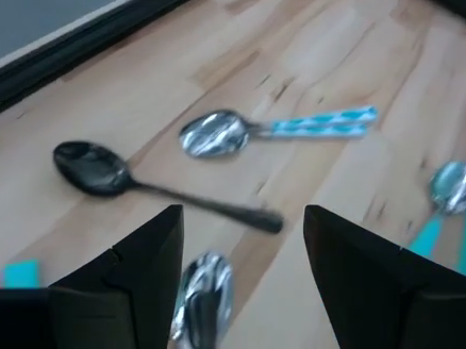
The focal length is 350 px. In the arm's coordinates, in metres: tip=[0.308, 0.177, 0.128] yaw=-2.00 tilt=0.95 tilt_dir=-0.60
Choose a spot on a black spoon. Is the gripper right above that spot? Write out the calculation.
Black spoon: pixel (99, 168)
Spot straight below the gripper: (185, 299)
Error right in the image ~ -0.063 m
Error up in the image ~ 0.080 m
Image right, in the arm's axes = (cos(yaw), sin(yaw)) = (cos(-2.00), sin(-2.00)) = (-0.416, -0.909)
Image up, in the arm's axes = (-sin(yaw), cos(yaw)) = (0.909, -0.416)
Move = error right * image right + error up * image up = -0.063 * (-0.416, -0.909) + 0.080 * (0.909, -0.416) = (0.099, 0.024) m
Goal = tip + move = (0.308, 0.177) + (0.099, 0.024) = (0.407, 0.201) m
Distance to move = sqrt(0.099**2 + 0.024**2) = 0.102 m
Lined up (within 0.02 m)? 0.102 >= 0.02, so no
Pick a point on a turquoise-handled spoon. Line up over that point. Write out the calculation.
Turquoise-handled spoon: pixel (215, 134)
Spot straight below the gripper: (185, 299)
Error right in the image ~ 0.020 m
Error up in the image ~ 0.128 m
Image right, in the arm's axes = (cos(yaw), sin(yaw)) = (cos(-2.00), sin(-2.00)) = (-0.416, -0.909)
Image up, in the arm's axes = (-sin(yaw), cos(yaw)) = (0.909, -0.416)
Move = error right * image right + error up * image up = 0.020 * (-0.416, -0.909) + 0.128 * (0.909, -0.416) = (0.108, -0.071) m
Goal = tip + move = (0.308, 0.177) + (0.108, -0.071) = (0.416, 0.106) m
Distance to move = sqrt(0.108**2 + (-0.071)**2) = 0.129 m
Lined up to begin with (within 0.02 m)? 0.129 >= 0.02, so no
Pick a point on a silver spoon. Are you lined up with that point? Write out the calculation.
Silver spoon: pixel (204, 284)
Spot straight below the gripper: (185, 299)
Error right in the image ~ 0.011 m
Error up in the image ~ 0.008 m
Image right, in the arm's axes = (cos(yaw), sin(yaw)) = (cos(-2.00), sin(-2.00)) = (-0.416, -0.909)
Image up, in the arm's axes = (-sin(yaw), cos(yaw)) = (0.909, -0.416)
Move = error right * image right + error up * image up = 0.011 * (-0.416, -0.909) + 0.008 * (0.909, -0.416) = (0.003, -0.013) m
Goal = tip + move = (0.308, 0.177) + (0.003, -0.013) = (0.311, 0.164) m
Distance to move = sqrt(0.003**2 + (-0.013)**2) = 0.013 m
Lined up (within 0.02 m)? 0.013 < 0.02, so yes
